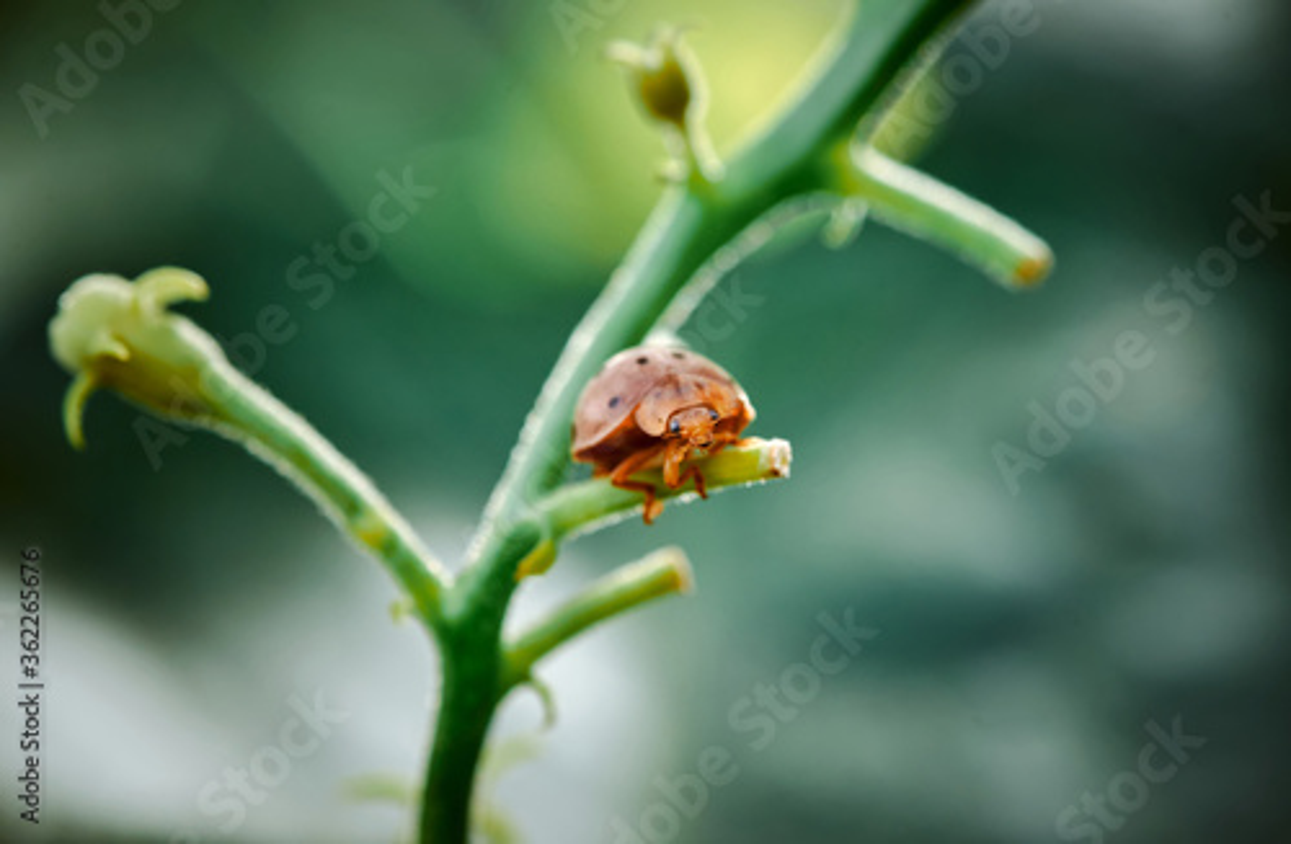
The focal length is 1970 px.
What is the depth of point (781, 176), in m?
0.078
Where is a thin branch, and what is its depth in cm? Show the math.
Pixel: (220, 403)
Opposite edges: (65, 295), (447, 579)
Span in the image = √((447 - 65)² + (579 - 295)²) = 476 px
Actual span ≈ 1.8 cm
Distance from the camera = focal length · actual span / span in the image = 1970 · 1.8 / 476 = 7.4 cm
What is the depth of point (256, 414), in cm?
7.3
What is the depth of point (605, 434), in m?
0.066
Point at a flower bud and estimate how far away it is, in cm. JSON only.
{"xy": [135, 347], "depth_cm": 7.2}
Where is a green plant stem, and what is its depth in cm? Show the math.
Pixel: (326, 483)
Opposite edges: (210, 370), (442, 592)
Span in the image = √((442 - 210)² + (592 - 370)²) = 321 px
Actual span ≈ 1.2 cm
Distance from the camera = focal length · actual span / span in the image = 1970 · 1.2 / 321 = 7.4 cm
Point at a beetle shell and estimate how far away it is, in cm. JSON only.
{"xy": [651, 401], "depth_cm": 6.5}
